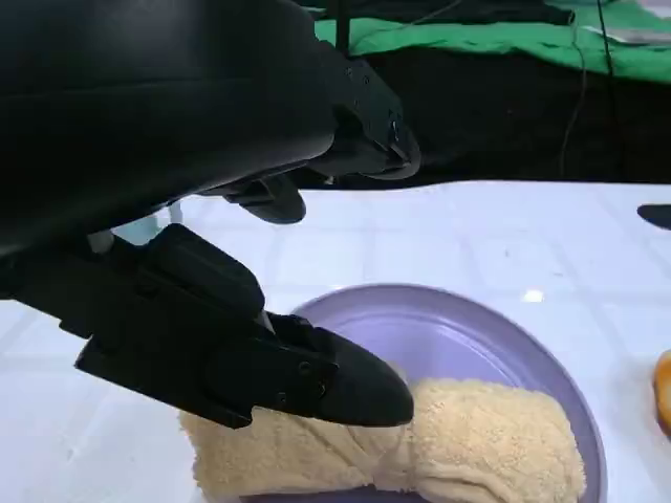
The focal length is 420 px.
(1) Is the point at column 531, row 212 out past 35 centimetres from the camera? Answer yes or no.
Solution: Yes.
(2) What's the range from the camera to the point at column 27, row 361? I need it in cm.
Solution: 28.7 centimetres, roughly.
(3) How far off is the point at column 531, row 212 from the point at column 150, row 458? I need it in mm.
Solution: About 407 millimetres apart.
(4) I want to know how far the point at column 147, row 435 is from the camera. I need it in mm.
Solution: 239 millimetres from the camera.
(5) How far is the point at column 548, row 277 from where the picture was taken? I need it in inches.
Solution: Estimated at 13.8 inches.
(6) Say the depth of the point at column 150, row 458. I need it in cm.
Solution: It's 22.8 centimetres away.
